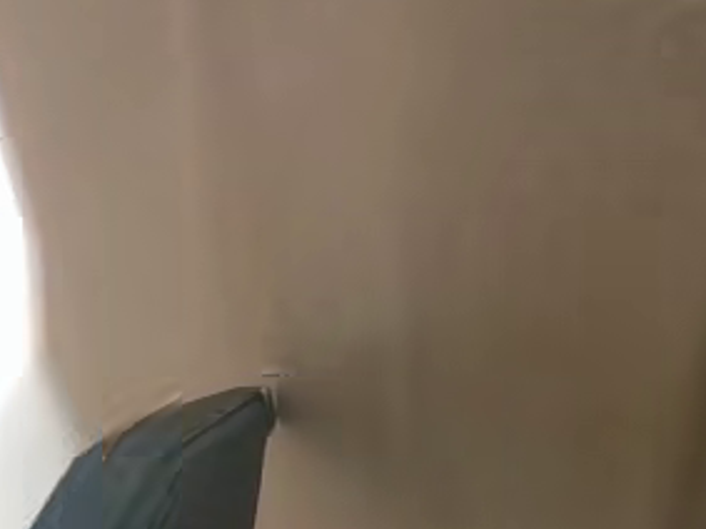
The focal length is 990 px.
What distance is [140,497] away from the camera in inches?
2.89

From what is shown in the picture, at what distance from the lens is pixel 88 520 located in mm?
71

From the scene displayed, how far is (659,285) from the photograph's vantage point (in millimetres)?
66

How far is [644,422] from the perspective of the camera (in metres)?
0.072

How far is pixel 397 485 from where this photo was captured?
3.73 inches

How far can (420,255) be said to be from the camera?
0.083 metres

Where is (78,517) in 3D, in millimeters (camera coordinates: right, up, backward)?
(-19, -18, -72)

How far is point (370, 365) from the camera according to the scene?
0.308 ft

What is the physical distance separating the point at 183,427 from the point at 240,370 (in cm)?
3.3

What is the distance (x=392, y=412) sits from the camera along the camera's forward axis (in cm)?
9.3

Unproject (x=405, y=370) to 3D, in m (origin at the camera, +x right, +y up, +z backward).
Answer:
(0.005, -0.010, -0.089)

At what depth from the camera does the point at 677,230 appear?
0.210 ft

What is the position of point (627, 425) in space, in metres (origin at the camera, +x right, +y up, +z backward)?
(0.021, -0.012, -0.072)
